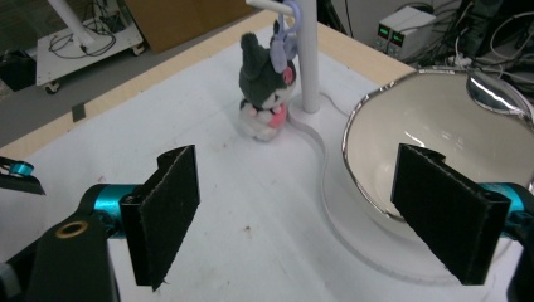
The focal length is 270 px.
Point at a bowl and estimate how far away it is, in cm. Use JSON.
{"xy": [421, 112], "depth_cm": 23.9}
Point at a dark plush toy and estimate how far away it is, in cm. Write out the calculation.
Position in the image: (267, 84)
Edges: (239, 86), (292, 88)
Apparent size = √((292 − 239)² + (88 − 86)²) = 53 px
True size ≈ 5.5 cm
Depth = focal length × true size / apparent size = 270 × 5.5 / 53 = 28.0 cm
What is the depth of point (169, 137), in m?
0.37
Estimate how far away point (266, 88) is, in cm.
27.1
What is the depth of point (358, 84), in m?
0.36
